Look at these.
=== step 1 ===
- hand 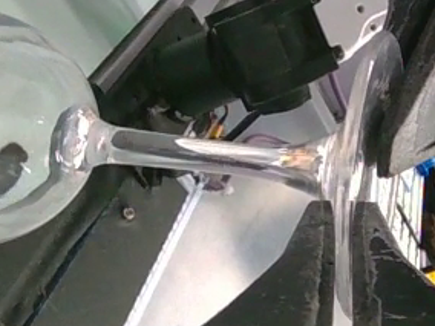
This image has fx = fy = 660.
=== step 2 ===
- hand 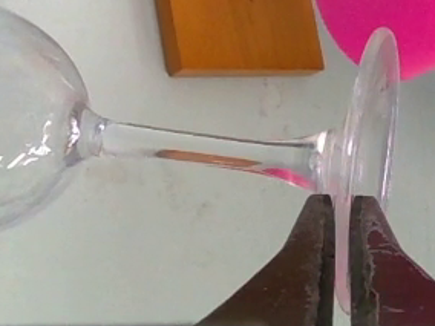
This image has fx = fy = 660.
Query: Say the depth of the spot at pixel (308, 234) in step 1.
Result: Approx. 11.6cm.
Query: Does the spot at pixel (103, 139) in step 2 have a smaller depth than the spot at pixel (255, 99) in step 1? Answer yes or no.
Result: Yes.
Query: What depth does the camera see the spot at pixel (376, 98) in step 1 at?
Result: Approx. 16.7cm.
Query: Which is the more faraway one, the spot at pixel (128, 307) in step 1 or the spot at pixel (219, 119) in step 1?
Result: The spot at pixel (219, 119) in step 1.
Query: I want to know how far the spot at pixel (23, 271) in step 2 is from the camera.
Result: Approx. 37.1cm.
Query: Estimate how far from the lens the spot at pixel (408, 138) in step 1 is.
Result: Approx. 16.9cm.
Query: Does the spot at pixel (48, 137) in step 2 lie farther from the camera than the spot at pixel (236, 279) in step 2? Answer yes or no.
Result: No.
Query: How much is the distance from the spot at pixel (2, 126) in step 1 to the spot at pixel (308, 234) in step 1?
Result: Approx. 9.2cm.
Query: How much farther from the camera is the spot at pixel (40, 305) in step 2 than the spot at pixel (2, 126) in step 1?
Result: 19.8cm.
